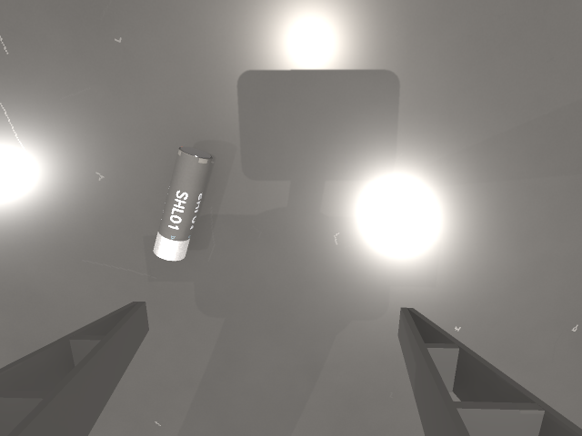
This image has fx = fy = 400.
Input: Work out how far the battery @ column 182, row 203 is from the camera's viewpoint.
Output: 0.176 m.
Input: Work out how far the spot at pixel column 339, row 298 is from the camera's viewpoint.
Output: 0.202 m.
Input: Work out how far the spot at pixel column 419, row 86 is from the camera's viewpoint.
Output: 0.169 m.
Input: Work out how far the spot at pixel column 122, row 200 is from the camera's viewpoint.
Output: 0.192 m.
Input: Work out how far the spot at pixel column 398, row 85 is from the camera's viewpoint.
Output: 0.169 m.
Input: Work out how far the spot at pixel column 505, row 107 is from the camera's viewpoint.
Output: 0.169 m.
